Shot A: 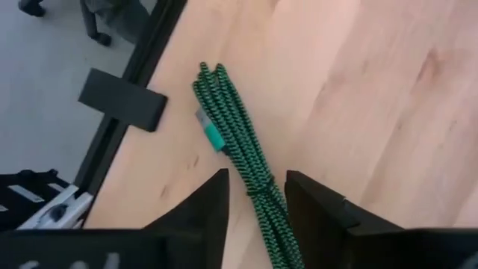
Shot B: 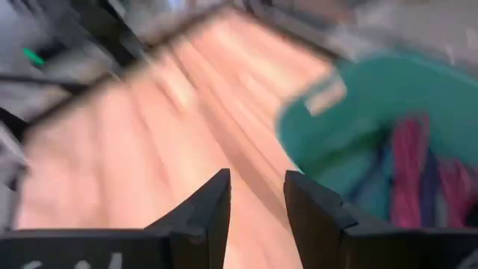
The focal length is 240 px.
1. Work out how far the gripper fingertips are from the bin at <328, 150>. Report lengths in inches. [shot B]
11 inches.
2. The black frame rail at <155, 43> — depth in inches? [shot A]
6 inches.
